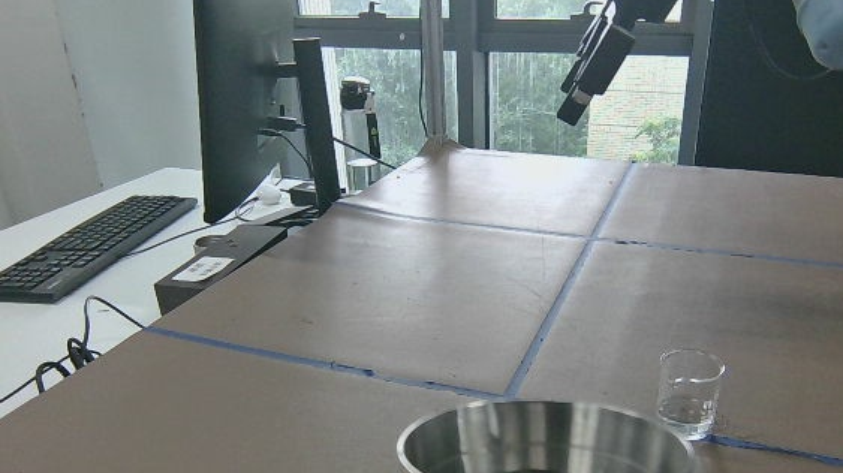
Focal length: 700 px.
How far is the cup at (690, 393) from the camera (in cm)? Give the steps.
True size ~ 4.6 cm
Endpoints: (657, 390), (717, 396)
Apparent size = sqrt((717 - 657)**2 + (396 - 390)**2) = 60 px
Distance = focal length * true size / apparent size = 700 * 4.6 / 60 = 53.7 cm
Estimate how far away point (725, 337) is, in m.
0.708
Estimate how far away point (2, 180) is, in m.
2.239
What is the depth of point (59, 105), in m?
2.057
